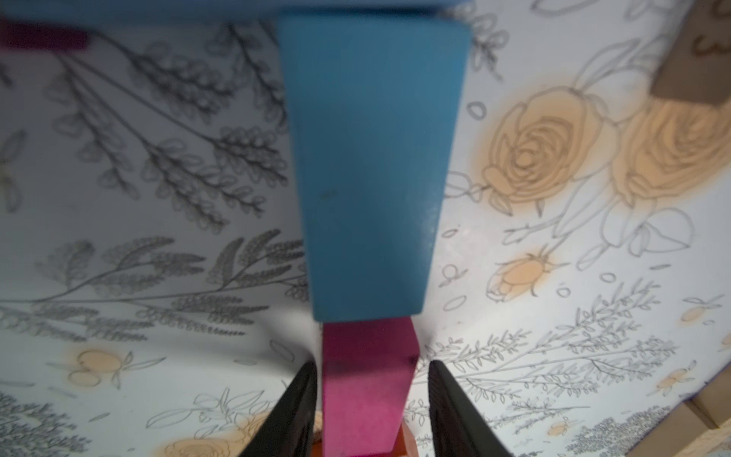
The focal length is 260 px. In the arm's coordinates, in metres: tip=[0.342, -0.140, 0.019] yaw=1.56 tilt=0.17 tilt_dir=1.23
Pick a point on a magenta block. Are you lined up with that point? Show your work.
Magenta block: pixel (366, 384)
Where the gripper would land: (369, 371)
Error right in the picture ~ -0.003 m
Error up in the picture ~ 0.014 m (measured parallel to the ground, though from here the point appears below the landing spot)
Picture right, in the arm's axes = (cos(yaw), sin(yaw)) = (cos(1.56), sin(1.56)) = (0.011, 1.000)
Picture up, in the arm's axes = (-sin(yaw), cos(yaw)) = (-1.000, 0.011)
Move = error right * picture right + error up * picture up = -0.003 * (0.011, 1.000) + 0.014 * (-1.000, 0.011) = (-0.014, -0.003) m
Target = tip + move = (0.342, -0.140) + (-0.014, -0.003) = (0.328, -0.143) m
Length of the move = sqrt((-0.014)**2 + (-0.003)**2) = 0.014 m
Lined up (within 0.02 m)? 0.014 < 0.02, so yes
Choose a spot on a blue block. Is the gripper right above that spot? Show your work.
Blue block: pixel (372, 165)
Where the gripper would land: (369, 371)
Error right in the picture ~ -0.001 m
Error up in the picture ~ 0.077 m
Picture right, in the arm's axes = (cos(yaw), sin(yaw)) = (cos(1.56), sin(1.56)) = (0.011, 1.000)
Picture up, in the arm's axes = (-sin(yaw), cos(yaw)) = (-1.000, 0.011)
Move = error right * picture right + error up * picture up = -0.001 * (0.011, 1.000) + 0.077 * (-1.000, 0.011) = (-0.077, 0.000) m
Target = tip + move = (0.342, -0.140) + (-0.077, 0.000) = (0.265, -0.140) m
Length of the move = sqrt((-0.077)**2 + 0.000**2) = 0.077 m
Lined up (within 0.02 m)? 0.077 >= 0.02, so no
